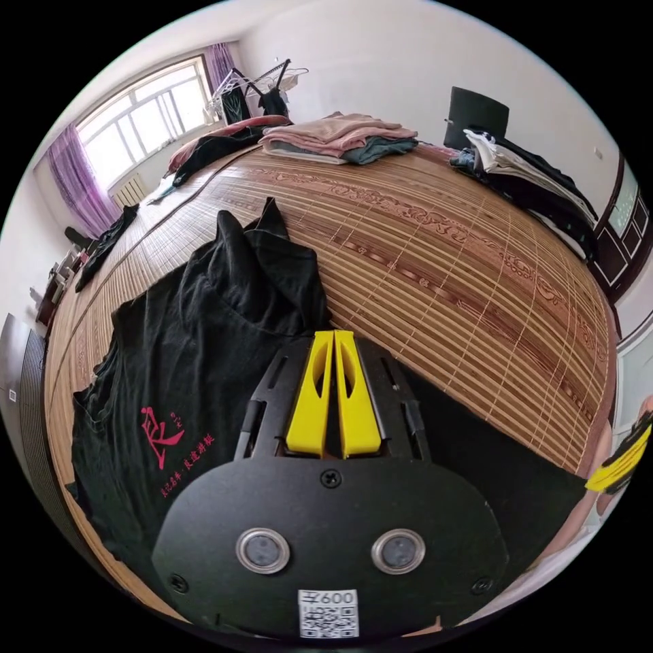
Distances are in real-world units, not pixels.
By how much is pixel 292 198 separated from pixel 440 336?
0.450 meters

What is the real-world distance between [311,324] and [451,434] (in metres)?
0.253

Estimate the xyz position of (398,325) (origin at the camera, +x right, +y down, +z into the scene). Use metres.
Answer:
(0.104, -0.011, 0.278)

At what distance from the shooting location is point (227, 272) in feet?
1.107

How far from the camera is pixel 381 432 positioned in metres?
0.066

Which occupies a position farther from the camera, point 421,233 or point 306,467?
point 421,233

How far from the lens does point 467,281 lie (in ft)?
0.888

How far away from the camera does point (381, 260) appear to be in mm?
317

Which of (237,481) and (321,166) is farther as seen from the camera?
(321,166)

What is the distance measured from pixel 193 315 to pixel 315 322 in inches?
9.46

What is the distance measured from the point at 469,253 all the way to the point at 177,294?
60.3cm

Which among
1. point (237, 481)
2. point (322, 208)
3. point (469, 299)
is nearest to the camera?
point (237, 481)

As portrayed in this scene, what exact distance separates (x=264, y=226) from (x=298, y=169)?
28.3 centimetres

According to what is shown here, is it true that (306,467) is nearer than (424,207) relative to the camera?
Yes

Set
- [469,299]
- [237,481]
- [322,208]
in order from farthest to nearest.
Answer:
[322,208] → [469,299] → [237,481]

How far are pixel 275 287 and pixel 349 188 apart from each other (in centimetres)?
30.7

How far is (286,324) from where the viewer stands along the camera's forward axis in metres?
0.287

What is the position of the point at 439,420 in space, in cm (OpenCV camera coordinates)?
(14.7, 11.7, 21.7)

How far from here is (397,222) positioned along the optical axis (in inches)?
12.74

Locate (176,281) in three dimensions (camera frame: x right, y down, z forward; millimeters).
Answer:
(-358, -118, 356)

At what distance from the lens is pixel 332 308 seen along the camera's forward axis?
30.2 centimetres

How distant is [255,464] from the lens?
0.049 metres

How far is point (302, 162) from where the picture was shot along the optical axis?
49.5cm
